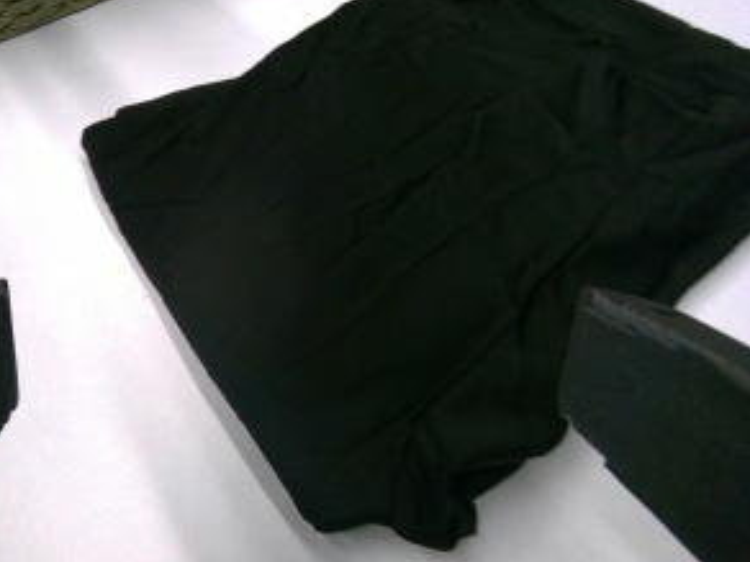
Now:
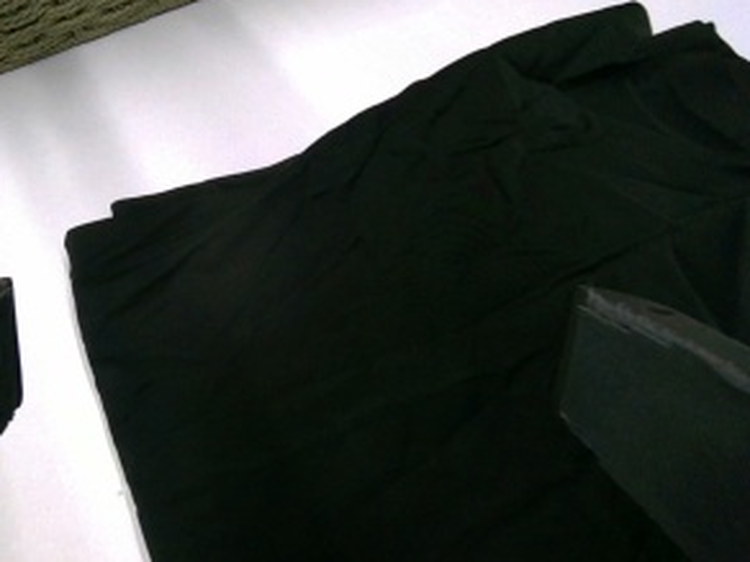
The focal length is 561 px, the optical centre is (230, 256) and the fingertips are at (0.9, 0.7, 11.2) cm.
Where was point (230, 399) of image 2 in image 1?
[224, 217]
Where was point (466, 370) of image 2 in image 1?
[395, 179]
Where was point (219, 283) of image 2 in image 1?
[207, 148]
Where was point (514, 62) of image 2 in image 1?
out of view
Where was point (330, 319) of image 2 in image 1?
[293, 162]
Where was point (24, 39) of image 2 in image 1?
[25, 8]
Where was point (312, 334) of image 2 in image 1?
[281, 173]
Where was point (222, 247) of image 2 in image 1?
[206, 125]
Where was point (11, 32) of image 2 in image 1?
[14, 1]
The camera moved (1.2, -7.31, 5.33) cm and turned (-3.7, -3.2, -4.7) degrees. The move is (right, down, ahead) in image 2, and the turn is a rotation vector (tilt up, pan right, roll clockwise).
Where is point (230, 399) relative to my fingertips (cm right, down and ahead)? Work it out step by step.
Match in image 1: (224, 217)
Lens distortion: small
With the camera's turn undone = (224, 217) rotated by (3.7, 3.2, 4.7) degrees = (260, 181)
Disparity in y = 181 − 399 = -218 px
Pixels from centre = 181 − 256 = -75 px
Depth = (focal length × move down − pixels from centre × move ahead) / disparity = (561 × (-7.31) − (-75) × 5.33) / (-218) = (-4100.91 − (-399.75)) / (-218) = -3701.16 / (-218) = 17.0 cm
Right of the camera = (x − centre x) × depth / focal length = (230 − 230) × 17.0 / 561 = 0.0 cm
Down from the camera = (y − centre y) × depth / focal length = (399 − 256) × 17.0 / 561 = 4.3 cm
Offset = (right, down, depth) − fingertips = (0.0, 4.3, 17.0) − (0.9, 0.7, 11.2) = (-0.9, 3.6, 5.8) cm
Between the fingers? no
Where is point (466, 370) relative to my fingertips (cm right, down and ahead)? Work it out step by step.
Match in image 1: (395, 179)
Lens distortion: small
With the camera's turn undone = (395, 179) rotated by (3.7, 3.2, 4.7) degrees = (439, 156)
Disparity in y = 156 − 370 = -214 px
Pixels from centre = 156 − 256 = -100 px
Depth = (focal length × move down − pixels from centre × move ahead) / disparity = (561 × (-7.31) − (-100) × 5.33) / (-214) = (-4100.91 − (-533)) / (-214) = -3567.91 / (-214) = 16.7 cm
Right of the camera = (x − centre x) × depth / focal length = (466 − 230) × 16.7 / 561 = 7.0 cm
Down from the camera = (y − centre y) × depth / focal length = (370 − 256) × 16.7 / 561 = 3.4 cm
Offset = (right, down, depth) − fingertips = (7.0, 3.4, 16.7) − (0.9, 0.7, 11.2) = (6.1, 2.7, 5.5) cm
Between the fingers? no
